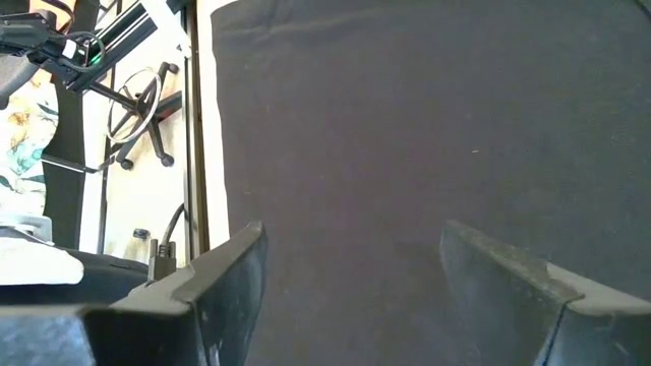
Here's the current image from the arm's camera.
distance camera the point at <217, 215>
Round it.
about 32 centimeters
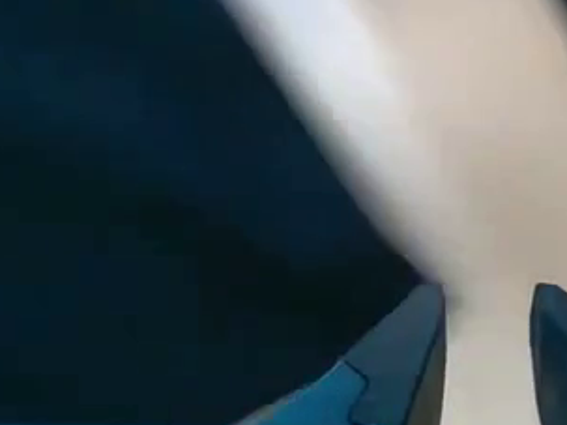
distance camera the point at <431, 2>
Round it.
about 17 centimeters
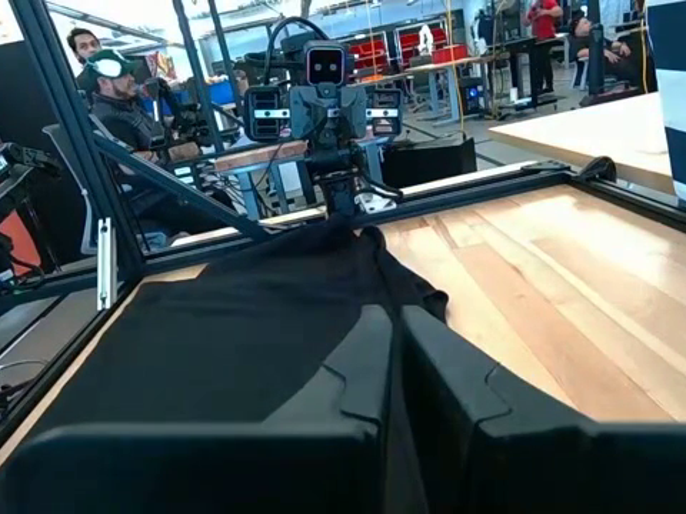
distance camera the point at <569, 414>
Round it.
about 6 centimeters
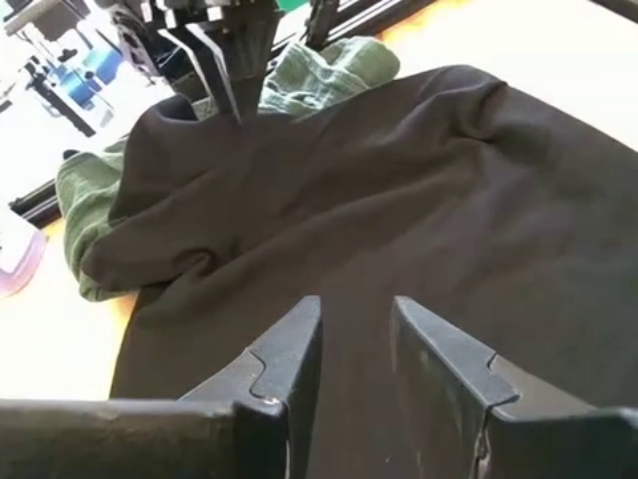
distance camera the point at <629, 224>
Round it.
about 23 centimeters
